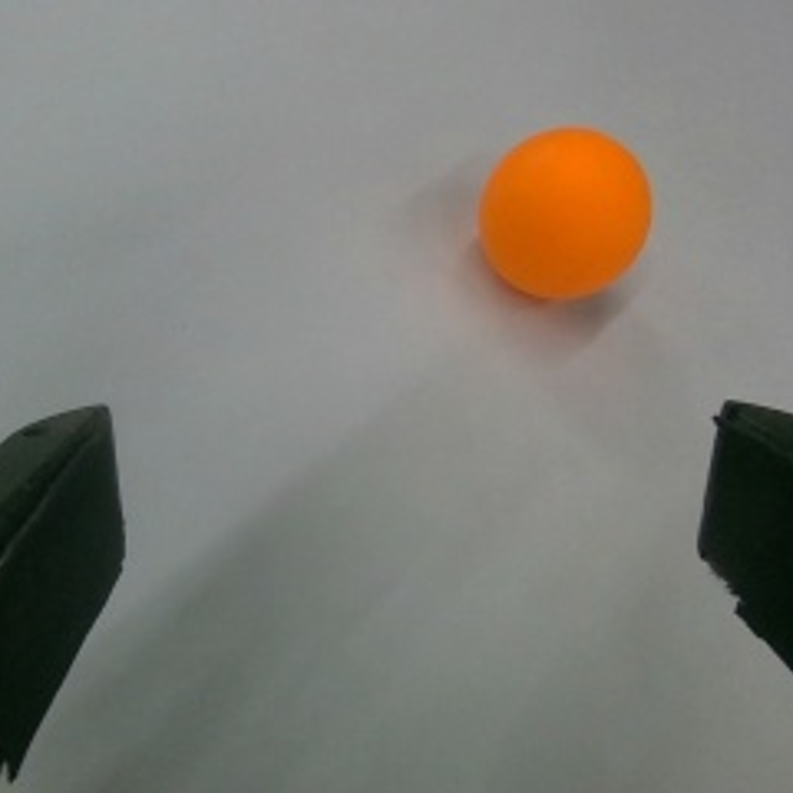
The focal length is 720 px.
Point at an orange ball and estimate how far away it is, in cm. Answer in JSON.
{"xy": [566, 199], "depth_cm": 15.6}
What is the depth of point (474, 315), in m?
0.180
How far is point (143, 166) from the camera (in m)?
0.185
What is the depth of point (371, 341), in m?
0.170
